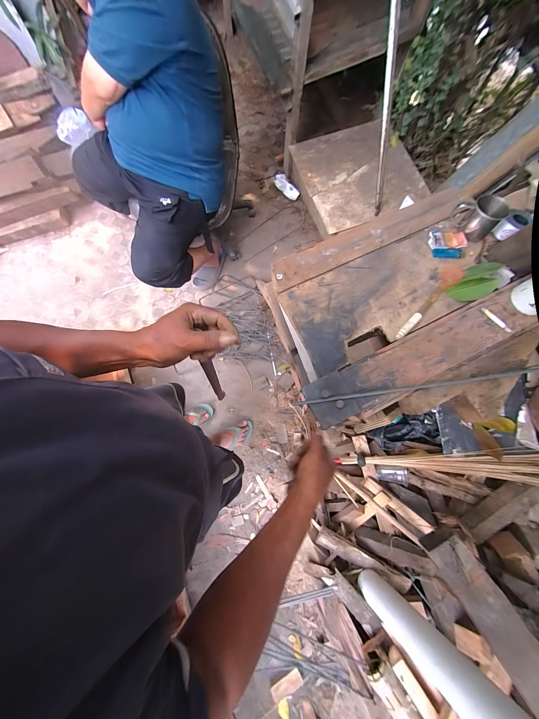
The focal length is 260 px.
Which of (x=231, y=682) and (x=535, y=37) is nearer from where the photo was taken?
(x=231, y=682)

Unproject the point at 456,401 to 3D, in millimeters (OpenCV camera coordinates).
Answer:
(424, 94, 581)

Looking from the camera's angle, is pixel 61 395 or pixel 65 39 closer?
pixel 61 395

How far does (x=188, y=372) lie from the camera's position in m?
1.409

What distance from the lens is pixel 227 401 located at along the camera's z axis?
4.487 ft

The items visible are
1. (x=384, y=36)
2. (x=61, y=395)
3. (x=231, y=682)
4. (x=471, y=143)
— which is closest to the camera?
(x=61, y=395)

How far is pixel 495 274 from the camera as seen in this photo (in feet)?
2.045

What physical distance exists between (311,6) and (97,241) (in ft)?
4.917

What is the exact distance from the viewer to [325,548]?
97.5 cm

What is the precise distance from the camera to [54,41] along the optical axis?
4.687 feet

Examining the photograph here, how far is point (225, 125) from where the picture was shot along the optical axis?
3.821ft

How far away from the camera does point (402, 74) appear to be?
115.3cm

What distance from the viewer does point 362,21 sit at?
43.69 inches

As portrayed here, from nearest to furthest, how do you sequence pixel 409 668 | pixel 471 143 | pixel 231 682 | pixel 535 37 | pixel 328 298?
1. pixel 231 682
2. pixel 328 298
3. pixel 409 668
4. pixel 535 37
5. pixel 471 143

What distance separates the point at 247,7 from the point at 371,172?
0.956 m

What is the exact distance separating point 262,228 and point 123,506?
1621 mm

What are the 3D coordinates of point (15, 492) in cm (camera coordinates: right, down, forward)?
(-16.4, 8.6, 16.5)

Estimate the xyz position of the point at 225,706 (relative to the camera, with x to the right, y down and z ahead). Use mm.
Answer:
(-46, 357, 264)

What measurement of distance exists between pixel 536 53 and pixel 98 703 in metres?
1.651

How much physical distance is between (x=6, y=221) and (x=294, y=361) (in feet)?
6.545

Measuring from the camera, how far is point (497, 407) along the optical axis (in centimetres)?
53.9

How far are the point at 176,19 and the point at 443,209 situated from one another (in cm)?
90.7

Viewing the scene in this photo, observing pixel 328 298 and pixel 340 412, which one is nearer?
pixel 340 412
